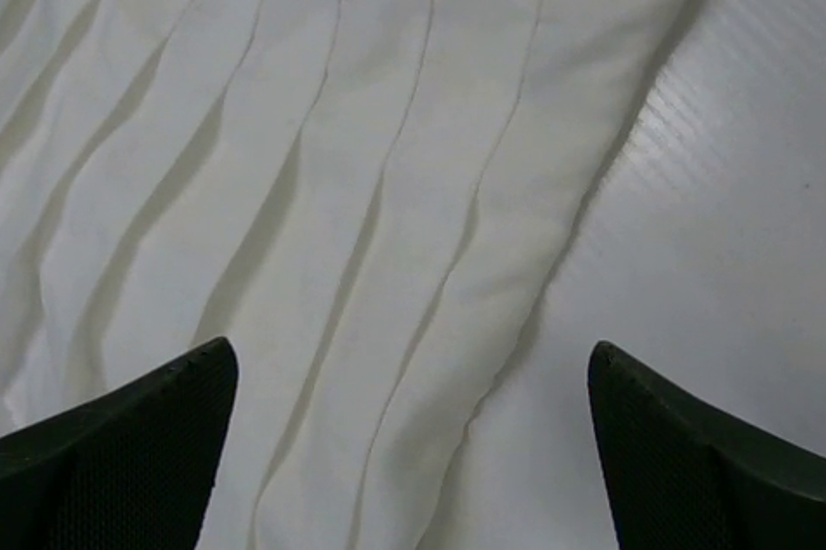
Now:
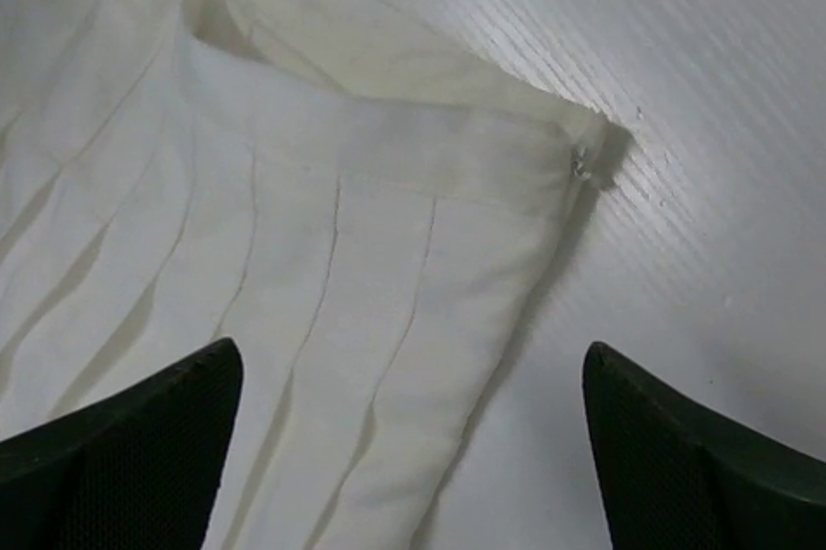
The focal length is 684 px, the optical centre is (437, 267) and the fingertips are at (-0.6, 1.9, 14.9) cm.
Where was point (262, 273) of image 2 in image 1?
[346, 71]
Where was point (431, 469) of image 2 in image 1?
[540, 256]
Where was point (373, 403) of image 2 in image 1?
[477, 193]
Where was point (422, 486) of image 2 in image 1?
[531, 275]
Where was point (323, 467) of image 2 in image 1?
[423, 267]
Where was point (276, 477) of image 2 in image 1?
[370, 287]
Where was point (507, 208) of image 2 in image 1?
out of view
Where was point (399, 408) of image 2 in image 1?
[506, 195]
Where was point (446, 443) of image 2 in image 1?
[557, 227]
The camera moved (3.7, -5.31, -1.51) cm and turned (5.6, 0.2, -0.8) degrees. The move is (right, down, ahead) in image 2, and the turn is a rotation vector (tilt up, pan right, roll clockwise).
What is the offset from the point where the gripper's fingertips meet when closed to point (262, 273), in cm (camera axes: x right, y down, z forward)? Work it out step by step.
Same point in image 1: (346, 71)
Lens distortion: small
Without the rotation = (346, 71) rotated by (-5.6, -0.2, 0.8) degrees = (348, 140)
Shift in y = 140 - 273 = -133 px
Pixels from centre = 140 - 267 = -127 px
Depth = (focal length * move down - pixels from centre * move ahead) / shift = (684 * (-5.31) - (-127) * (-1.51)) / (-133) = (-3632.04 - 191.77) / (-133) = -3823.81 / (-133) = 28.8 cm
Right of the camera = (x - centre x) * depth / focal length = (262 - 437) * 28.8 / 684 = -7.4 cm
Down from the camera = (y - centre y) * depth / focal length = (273 - 267) * 28.8 / 684 = 0.3 cm
Offset = (right, down, depth) - fingertips = (-7.4, 0.3, 28.8) - (-0.6, 1.9, 14.9) = (-6.8, -1.6, 13.9) cm
Would closing now pinch that exact spot? no
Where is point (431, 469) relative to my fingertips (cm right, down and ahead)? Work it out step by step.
Same point in image 1: (540, 256)
Lens distortion: small
Without the rotation = (540, 256) rotated by (-5.6, -0.2, 0.8) degrees = (538, 324)
Shift in y = 324 - 469 = -145 px
Pixels from centre = 324 - 267 = 57 px
Depth = (focal length * move down - pixels from centre * move ahead) / shift = (684 * (-5.31) - 57 * (-1.51)) / (-145) = (-3632.04 - (-86.07)) / (-145) = -3545.97 / (-145) = 24.5 cm
Right of the camera = (x - centre x) * depth / focal length = (431 - 437) * 24.5 / 684 = -0.2 cm
Down from the camera = (y - centre y) * depth / focal length = (469 - 267) * 24.5 / 684 = 7.2 cm
Offset = (right, down, depth) - fingertips = (-0.2, 7.2, 24.5) - (-0.6, 1.9, 14.9) = (0.4, 5.3, 9.6) cm
Would closing now pinch that exact spot? no
